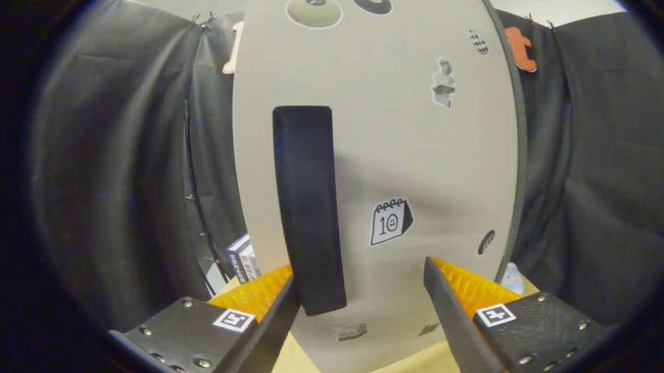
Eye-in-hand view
In this image, the depth of the spot at pixel column 537, row 93 is roughly 0.565 metres.
Between the spot at pixel column 226, row 229 and the spot at pixel column 206, row 97, the one more in the foreground is the spot at pixel column 206, row 97.
The spot at pixel column 205, row 86 sits 0.755 metres from the camera.
Measured point to point, the spot at pixel column 218, row 286 and the spot at pixel column 205, row 86 are 1.028 metres apart.
In this image, the depth of the spot at pixel column 541, row 188 is roughly 0.663 metres.
